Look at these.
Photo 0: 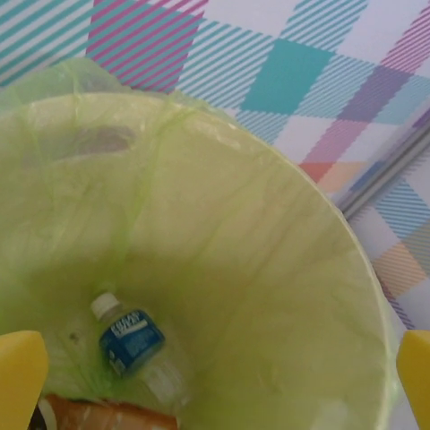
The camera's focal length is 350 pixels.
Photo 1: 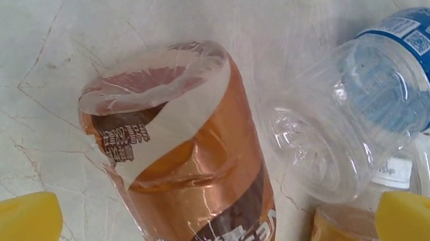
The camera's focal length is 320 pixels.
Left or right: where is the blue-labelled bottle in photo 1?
right
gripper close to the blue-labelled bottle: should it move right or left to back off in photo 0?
right
